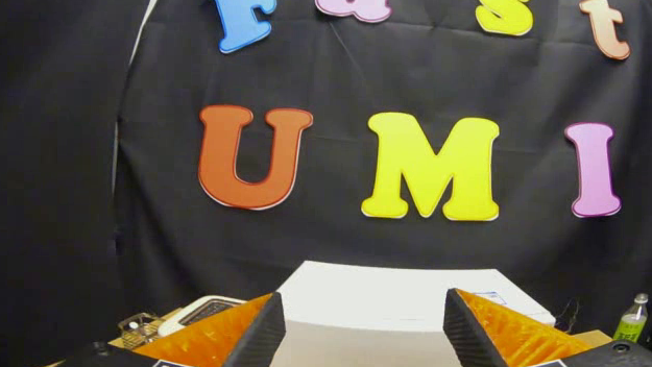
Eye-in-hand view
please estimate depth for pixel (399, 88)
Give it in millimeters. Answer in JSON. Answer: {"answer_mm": 805}
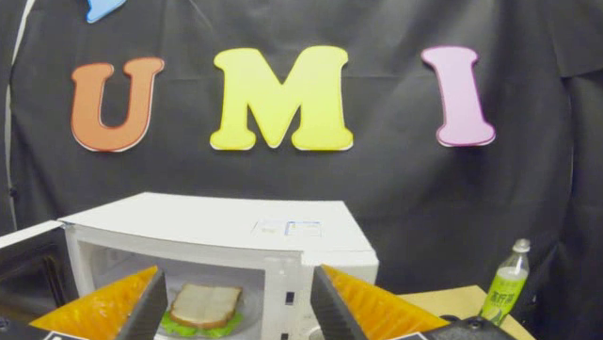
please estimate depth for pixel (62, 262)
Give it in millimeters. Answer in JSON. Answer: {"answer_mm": 305}
